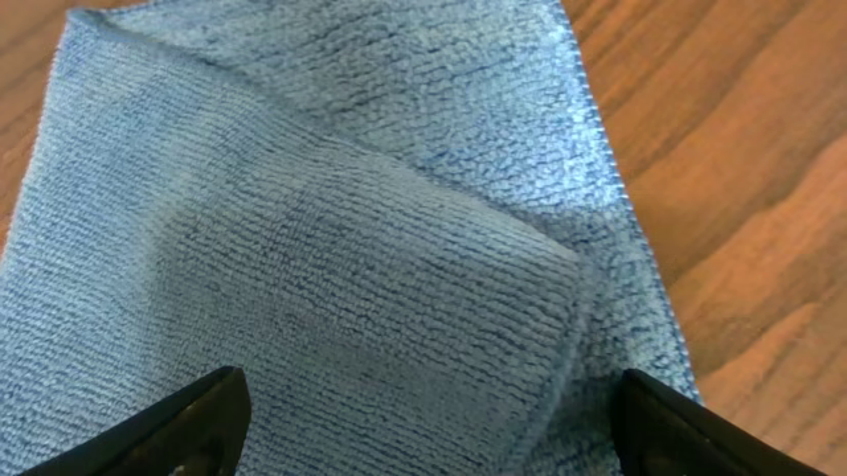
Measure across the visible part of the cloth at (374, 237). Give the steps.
Actual size: about 16.3 cm
Edges: (9, 237), (642, 237)
Apparent size = 642 - 9 = 633 px
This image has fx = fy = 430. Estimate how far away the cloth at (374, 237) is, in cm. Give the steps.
Distance = focal length * actual size / apparent size = 430 * 16.3 / 633 = 11.1 cm
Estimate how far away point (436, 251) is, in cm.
10.0
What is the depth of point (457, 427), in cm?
9.5
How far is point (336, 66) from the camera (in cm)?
11.5
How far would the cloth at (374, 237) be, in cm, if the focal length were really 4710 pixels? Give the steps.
Distance = focal length * actual size / apparent size = 4710 * 16.3 / 633 = 121.3 cm
